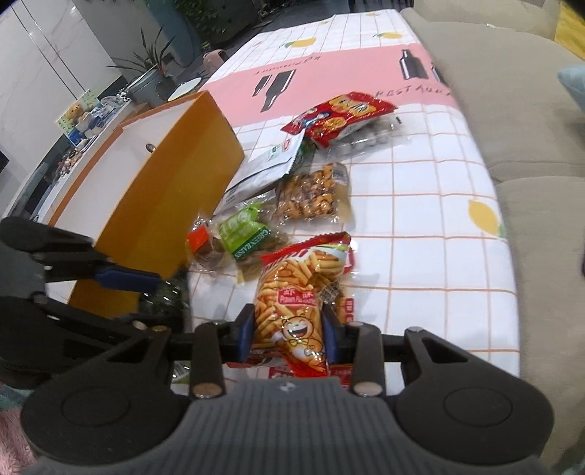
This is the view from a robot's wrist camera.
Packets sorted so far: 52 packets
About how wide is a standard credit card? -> A standard credit card is about 8.6 centimetres wide.
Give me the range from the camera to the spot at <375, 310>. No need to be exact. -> 21 centimeters
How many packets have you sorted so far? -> You have told me 52 packets have been sorted so far.
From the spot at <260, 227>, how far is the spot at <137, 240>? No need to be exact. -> 12 centimeters
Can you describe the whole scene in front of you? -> A pile of small wrapped packets in red, green, orange and clear plastic lies on a white, pink and patterned cloth or mat. An open cardboard box with a white inside stands to the left, and dark gripper parts show at the left and bottom edges. A potted plant is in the background at the top left.
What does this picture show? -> It shows a gripper's view of a heap of colourful wrapped packets next to an open cardboard box.
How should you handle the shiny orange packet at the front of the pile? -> Grip it gently so the thin wrapper doesn't tear and whatever is inside isn't crushed.
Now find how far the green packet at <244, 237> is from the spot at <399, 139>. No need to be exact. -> 22 centimeters
